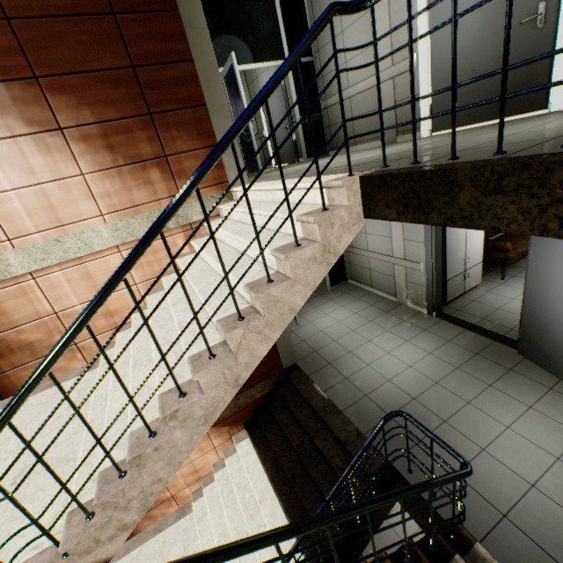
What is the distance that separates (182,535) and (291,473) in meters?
2.54

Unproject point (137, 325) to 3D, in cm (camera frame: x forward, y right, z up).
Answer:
(351, -180, -55)

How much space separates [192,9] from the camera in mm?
3436

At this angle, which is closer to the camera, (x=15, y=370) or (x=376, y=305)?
(x=15, y=370)

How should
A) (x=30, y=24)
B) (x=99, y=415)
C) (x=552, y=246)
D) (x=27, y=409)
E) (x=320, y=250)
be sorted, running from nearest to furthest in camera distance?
(x=320, y=250) < (x=99, y=415) < (x=30, y=24) < (x=27, y=409) < (x=552, y=246)

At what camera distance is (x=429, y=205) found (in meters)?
1.55

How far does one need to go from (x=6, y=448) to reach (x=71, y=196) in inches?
110

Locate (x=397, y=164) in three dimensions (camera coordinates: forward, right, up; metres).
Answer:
(2.02, 0.83, 0.84)

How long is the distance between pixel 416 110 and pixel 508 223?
4.46 m

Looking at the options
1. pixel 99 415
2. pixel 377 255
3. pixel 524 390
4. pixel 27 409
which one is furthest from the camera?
pixel 377 255

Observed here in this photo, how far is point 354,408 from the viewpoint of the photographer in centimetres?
438

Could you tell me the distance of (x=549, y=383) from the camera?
402 cm

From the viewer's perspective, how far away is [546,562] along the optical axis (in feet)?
8.20

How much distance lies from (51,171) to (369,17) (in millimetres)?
5464

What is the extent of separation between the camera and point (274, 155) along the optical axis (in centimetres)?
175

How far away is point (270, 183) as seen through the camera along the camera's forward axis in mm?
3252

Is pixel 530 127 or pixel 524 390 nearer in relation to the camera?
pixel 530 127

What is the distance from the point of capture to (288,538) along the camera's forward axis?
1.48 m

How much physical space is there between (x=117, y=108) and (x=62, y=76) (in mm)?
558

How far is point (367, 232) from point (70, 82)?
587 cm

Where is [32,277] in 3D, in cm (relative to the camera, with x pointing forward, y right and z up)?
(346, -306, 5)

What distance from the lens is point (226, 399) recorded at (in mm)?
1956

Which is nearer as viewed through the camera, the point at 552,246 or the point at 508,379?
the point at 552,246
